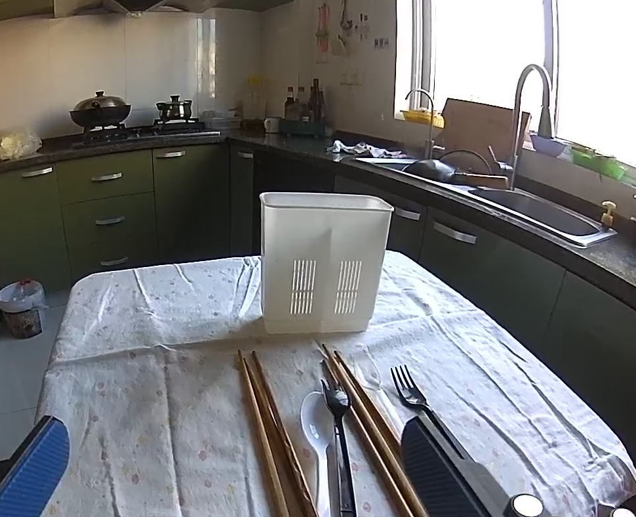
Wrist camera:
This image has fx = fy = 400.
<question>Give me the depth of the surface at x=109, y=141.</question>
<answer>1.72 m</answer>
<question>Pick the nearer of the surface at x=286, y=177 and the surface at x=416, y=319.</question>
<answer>the surface at x=416, y=319</answer>
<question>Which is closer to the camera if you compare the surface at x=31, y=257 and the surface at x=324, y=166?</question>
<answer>the surface at x=324, y=166</answer>
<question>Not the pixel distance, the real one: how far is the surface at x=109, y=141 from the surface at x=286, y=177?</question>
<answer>0.92 m</answer>
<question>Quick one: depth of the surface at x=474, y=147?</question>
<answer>1.40 m</answer>
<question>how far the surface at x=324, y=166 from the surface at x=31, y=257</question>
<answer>1.44 m</answer>
